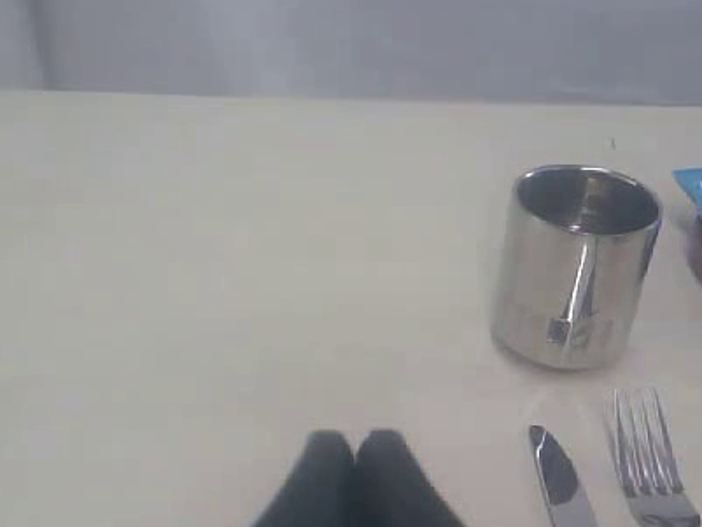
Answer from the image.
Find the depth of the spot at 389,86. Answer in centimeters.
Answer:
It's 83.6 centimeters away.
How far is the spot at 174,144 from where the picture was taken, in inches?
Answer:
Maybe 23.1 inches.
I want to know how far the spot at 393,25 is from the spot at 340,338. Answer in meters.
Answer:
Approximately 0.465 meters.
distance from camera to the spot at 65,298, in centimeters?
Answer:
The depth is 43.6 centimeters.
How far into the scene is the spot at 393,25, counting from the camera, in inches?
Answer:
Looks like 31.7 inches.
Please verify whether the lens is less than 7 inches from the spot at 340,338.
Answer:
no
